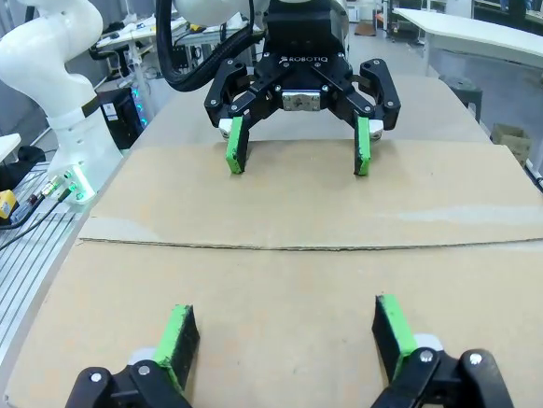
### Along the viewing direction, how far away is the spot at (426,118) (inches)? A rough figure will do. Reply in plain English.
21 inches, roughly.

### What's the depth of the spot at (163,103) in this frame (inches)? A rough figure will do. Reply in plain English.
87 inches, roughly.

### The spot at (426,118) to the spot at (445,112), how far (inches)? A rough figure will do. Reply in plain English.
The distance is about 2 inches.

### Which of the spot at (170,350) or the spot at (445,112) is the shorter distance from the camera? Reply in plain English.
The spot at (170,350), I think.

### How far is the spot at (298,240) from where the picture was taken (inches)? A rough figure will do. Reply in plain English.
About 7 inches from the camera.

